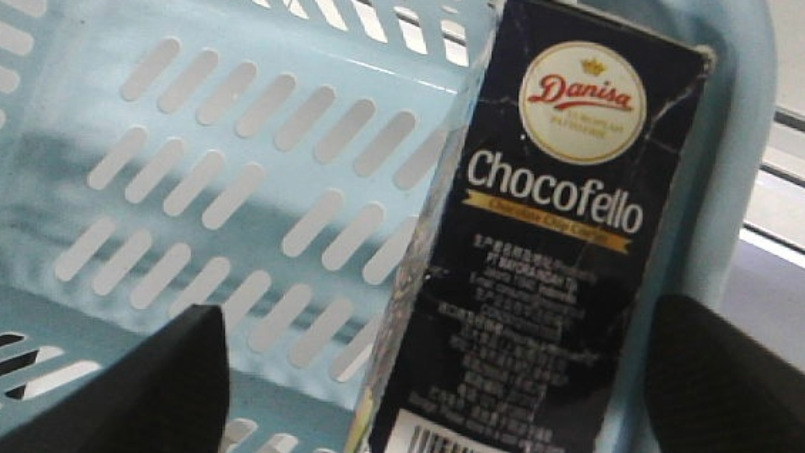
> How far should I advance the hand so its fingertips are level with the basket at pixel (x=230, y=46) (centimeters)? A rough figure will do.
20 cm.
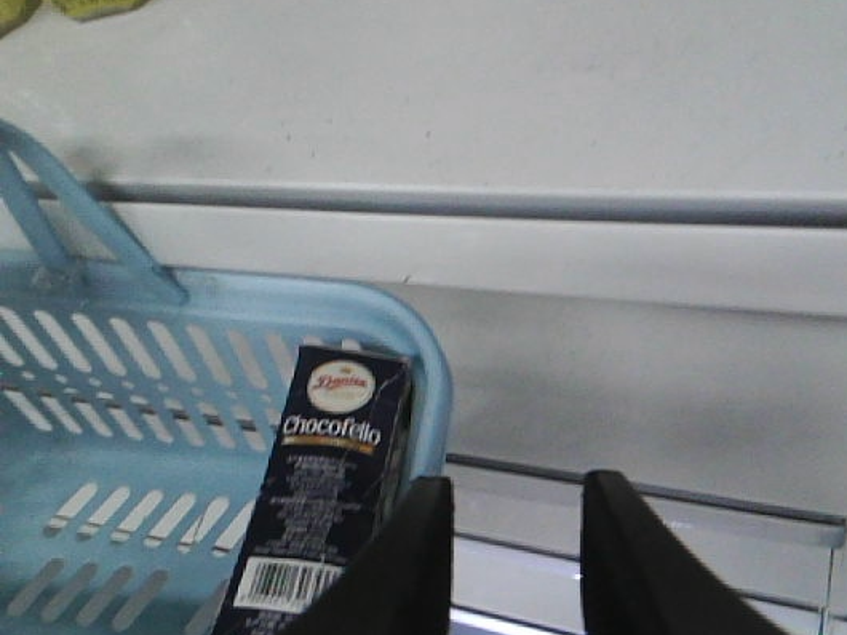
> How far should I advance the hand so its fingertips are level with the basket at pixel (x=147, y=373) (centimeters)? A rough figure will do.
23 cm.
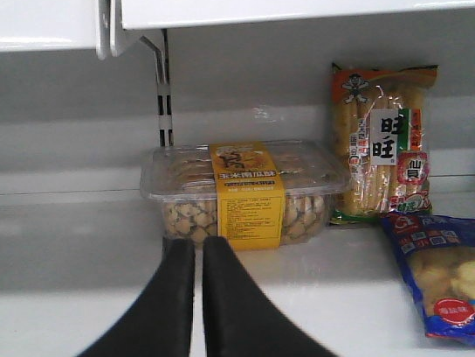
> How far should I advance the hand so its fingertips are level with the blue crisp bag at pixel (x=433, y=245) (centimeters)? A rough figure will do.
28 cm.
